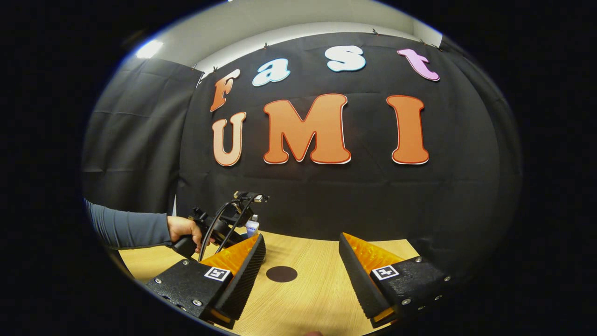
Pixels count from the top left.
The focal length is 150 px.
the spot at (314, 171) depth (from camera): 55.2 centimetres
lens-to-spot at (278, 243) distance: 56.3 centimetres
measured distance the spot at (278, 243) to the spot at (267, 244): 4.8 centimetres
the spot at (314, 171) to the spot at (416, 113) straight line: 47.5 centimetres
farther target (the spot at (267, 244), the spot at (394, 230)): The spot at (267, 244)
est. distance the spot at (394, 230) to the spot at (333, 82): 71.8 centimetres
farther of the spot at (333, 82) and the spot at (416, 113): The spot at (333, 82)
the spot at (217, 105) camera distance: 74.3 centimetres
